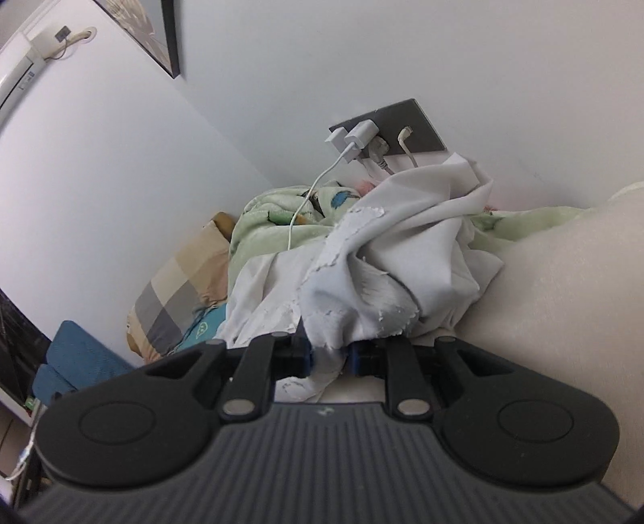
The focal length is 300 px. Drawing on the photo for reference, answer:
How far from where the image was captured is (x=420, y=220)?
100mm

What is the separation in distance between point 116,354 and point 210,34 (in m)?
1.607

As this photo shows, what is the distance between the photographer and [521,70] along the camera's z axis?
0.664 feet

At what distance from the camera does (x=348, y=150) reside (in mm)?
426

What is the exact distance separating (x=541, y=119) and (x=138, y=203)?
1.505 metres

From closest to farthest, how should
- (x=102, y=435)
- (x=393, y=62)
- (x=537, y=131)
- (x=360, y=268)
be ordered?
(x=102, y=435)
(x=360, y=268)
(x=537, y=131)
(x=393, y=62)

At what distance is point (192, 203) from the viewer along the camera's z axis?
1.328 meters

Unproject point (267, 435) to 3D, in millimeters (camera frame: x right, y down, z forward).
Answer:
(-11, 35, 48)

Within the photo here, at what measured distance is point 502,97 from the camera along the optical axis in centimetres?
24.9

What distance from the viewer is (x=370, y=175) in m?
0.507

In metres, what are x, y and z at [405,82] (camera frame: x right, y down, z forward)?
(0.102, -0.218, 0.339)

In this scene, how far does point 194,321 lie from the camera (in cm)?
106.8

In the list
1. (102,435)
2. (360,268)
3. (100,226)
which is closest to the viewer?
(102,435)

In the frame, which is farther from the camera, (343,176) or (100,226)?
(100,226)

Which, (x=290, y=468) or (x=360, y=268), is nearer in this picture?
(x=290, y=468)

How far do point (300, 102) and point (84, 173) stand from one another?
1246 mm

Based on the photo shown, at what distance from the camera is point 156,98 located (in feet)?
3.777

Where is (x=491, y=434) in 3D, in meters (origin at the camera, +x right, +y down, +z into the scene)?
(0.032, 0.036, 0.043)

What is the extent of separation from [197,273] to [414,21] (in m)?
1.144

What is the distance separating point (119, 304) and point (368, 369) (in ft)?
5.291

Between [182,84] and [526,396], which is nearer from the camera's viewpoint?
[526,396]

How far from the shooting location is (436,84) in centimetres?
30.5

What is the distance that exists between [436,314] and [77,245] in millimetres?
1656
